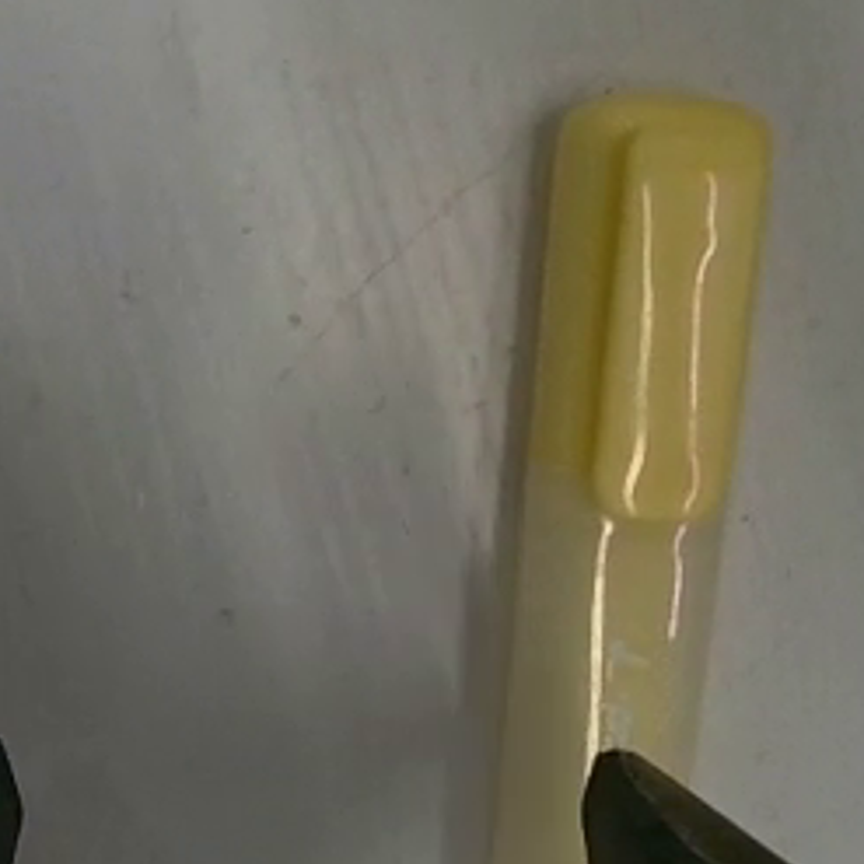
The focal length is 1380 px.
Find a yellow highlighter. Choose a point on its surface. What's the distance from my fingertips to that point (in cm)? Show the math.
Where the fingertips would meet: pixel (296, 779), depth ≈ 14.9 cm
Yellow highlighter: pixel (659, 176), depth ≈ 14.3 cm
Forward = object depth - fingertip depth = 14.3 - 14.9 = -0.6 cm
Right of the fingertips ≈ 3.8 cm
Down from the fingertips ≈ -6.3 cm
Straight-line distance = √(forward² + right² + down²) = √((-0.6)² + 3.8² + (-6.3)²) = 7.4 cm
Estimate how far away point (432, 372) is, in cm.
16.1
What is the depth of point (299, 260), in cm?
15.5
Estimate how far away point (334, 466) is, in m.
0.16
